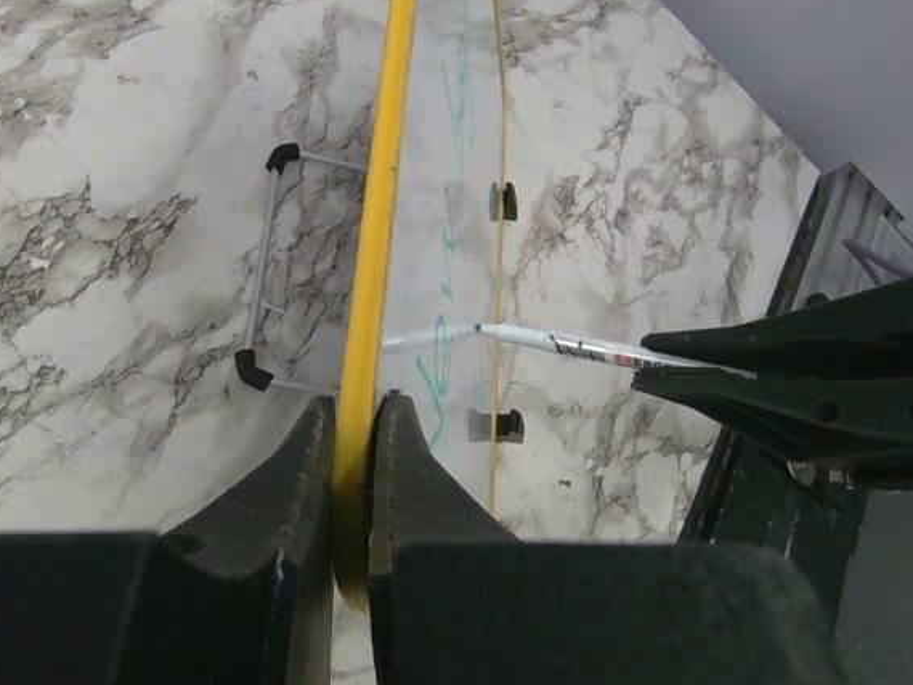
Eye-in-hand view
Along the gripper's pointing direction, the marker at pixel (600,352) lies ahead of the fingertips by 10.7 centimeters.
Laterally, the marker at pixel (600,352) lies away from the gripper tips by 10.0 centimeters to the right.
